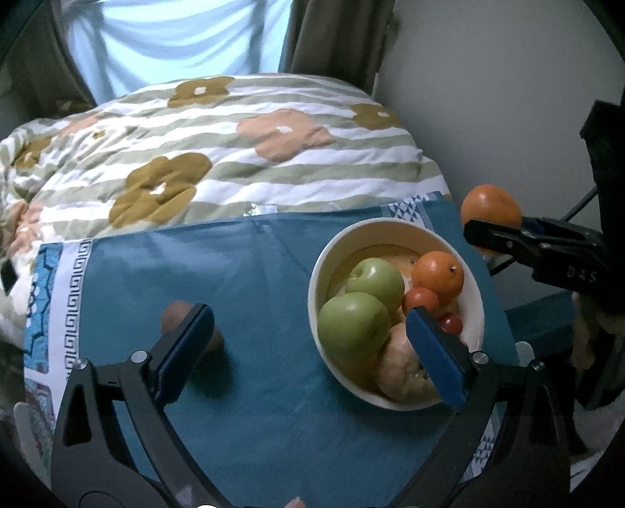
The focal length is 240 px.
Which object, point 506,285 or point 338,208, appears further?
point 506,285

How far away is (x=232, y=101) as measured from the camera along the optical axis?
745 mm

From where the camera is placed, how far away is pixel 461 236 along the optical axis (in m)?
0.303

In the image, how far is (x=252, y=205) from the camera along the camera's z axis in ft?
1.685

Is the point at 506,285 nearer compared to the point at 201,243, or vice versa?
the point at 201,243

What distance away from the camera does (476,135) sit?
65.3 centimetres

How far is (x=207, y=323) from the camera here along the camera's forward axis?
0.098 m

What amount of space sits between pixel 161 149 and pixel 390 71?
112.0 cm

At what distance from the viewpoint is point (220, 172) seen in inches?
21.60

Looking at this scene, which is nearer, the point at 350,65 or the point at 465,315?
the point at 465,315

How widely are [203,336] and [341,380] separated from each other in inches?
4.57

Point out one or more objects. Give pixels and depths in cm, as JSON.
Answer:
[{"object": "cream bowl", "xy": [474, 308], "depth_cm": 21.7}, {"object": "blue-clothed worktop", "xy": [234, 281], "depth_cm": 22.5}, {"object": "kiwi", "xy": [175, 317], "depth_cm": 16.5}]

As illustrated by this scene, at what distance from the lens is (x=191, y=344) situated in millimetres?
80

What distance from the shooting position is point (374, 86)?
1.131 m

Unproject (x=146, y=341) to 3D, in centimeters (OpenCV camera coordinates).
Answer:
(-15.6, 9.7, 17.3)

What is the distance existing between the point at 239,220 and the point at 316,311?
0.140 metres

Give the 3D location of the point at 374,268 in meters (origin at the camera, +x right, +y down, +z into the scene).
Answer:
(0.054, 0.025, 0.197)

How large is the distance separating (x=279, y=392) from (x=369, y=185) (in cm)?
52.9
